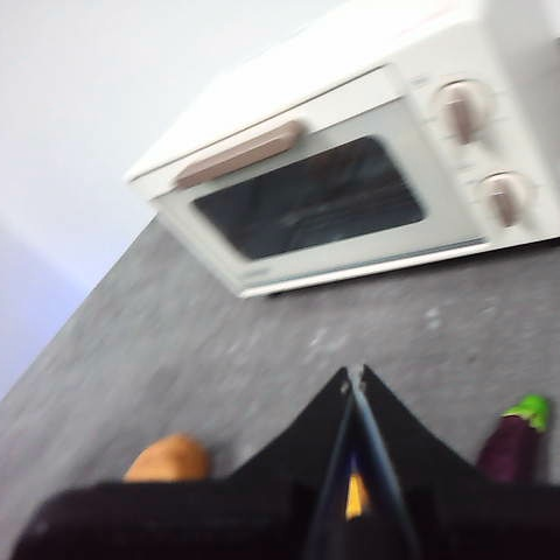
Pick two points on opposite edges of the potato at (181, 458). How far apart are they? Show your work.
True size ≈ 5.9 cm
Endpoints: (137, 458), (211, 458)
Apparent size = 211 - 137 = 74 px
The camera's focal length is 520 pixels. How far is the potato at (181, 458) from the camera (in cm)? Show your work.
Distance = focal length × true size / apparent size = 520 × 5.9 / 74 = 41.5 cm
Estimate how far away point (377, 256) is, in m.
0.47
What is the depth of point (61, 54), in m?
0.87
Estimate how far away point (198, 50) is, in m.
0.81
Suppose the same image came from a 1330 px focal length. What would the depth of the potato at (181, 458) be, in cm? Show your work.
Distance = focal length × true size / apparent size = 1330 × 5.9 / 74 = 106.0 cm
